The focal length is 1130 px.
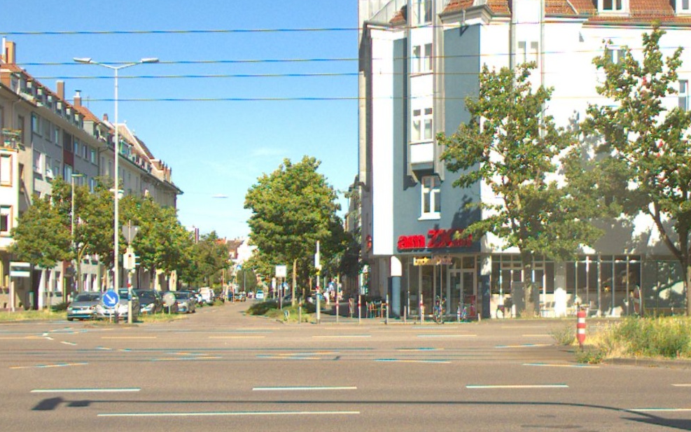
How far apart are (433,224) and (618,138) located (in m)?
9.62

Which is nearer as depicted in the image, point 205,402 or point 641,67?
point 205,402

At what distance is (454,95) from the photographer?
177ft

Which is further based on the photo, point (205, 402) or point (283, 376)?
point (283, 376)

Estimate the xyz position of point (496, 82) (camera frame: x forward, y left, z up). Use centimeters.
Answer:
(4513, -605, 506)

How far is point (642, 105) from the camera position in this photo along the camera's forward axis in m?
51.5

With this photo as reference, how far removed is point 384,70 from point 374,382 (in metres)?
41.0

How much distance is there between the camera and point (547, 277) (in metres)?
55.0

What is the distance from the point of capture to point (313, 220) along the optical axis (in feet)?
230

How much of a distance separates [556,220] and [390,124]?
13.3m

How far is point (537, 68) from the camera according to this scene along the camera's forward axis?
44938 millimetres

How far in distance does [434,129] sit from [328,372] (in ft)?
120

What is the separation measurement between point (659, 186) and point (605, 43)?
10.5 m

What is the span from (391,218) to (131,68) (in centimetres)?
1634

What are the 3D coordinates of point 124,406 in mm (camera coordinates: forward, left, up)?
(13916, 2705, -2221)

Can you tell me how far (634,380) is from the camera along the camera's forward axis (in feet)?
54.1

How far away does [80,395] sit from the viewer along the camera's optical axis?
50.4ft

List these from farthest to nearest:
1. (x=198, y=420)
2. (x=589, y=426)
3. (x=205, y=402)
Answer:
(x=205, y=402), (x=198, y=420), (x=589, y=426)

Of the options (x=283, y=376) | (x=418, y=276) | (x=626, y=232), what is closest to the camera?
(x=283, y=376)

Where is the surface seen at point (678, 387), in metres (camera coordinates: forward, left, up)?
(15.27, -4.58, -2.25)

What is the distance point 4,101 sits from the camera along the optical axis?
77.4 m

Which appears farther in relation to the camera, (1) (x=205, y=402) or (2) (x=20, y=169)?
(2) (x=20, y=169)

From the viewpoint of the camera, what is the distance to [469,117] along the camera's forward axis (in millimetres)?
53249
